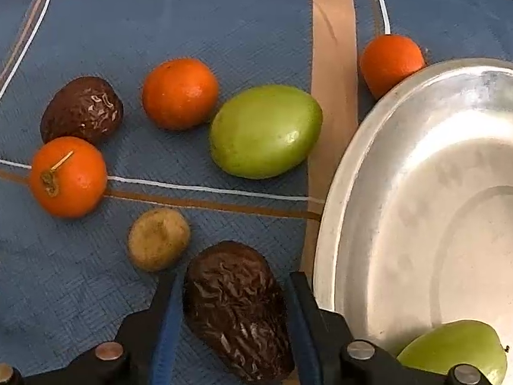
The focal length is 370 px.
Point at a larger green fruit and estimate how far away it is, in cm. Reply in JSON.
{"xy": [265, 130], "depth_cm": 14.0}
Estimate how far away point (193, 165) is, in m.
0.168
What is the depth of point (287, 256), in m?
0.149
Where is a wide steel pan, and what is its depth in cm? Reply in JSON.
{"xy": [356, 161], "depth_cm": 13.0}
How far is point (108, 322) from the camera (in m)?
0.142
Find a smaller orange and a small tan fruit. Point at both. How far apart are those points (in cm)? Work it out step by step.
Smaller orange: pixel (390, 62), depth: about 15.1 cm
Small tan fruit: pixel (158, 239), depth: about 13.7 cm
Offset in the image plane: about 12.9 cm
Depth offset = 15.1 - 13.7 = 1.4 cm
Distance = sqrt(offset in the image plane^2 + depth offset^2) = sqrt(12.9^2 + 1.4^2) = 13.0 cm
